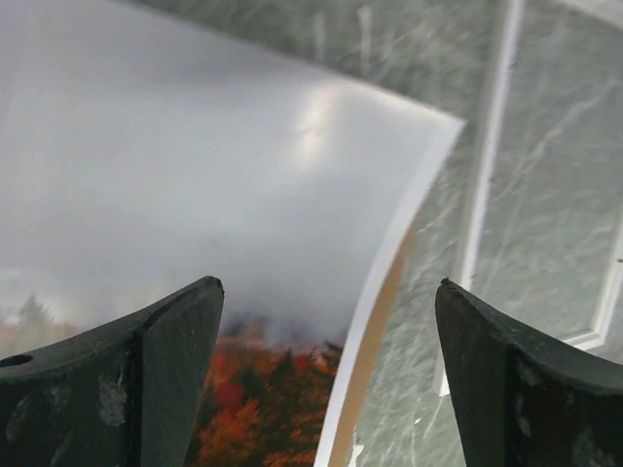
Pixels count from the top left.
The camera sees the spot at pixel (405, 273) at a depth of 40 cm.
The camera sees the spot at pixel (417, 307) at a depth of 42 cm.
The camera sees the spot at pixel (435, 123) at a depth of 37 cm.
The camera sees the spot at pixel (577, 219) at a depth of 51 cm.
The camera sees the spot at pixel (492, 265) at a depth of 45 cm.
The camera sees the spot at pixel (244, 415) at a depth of 36 cm.
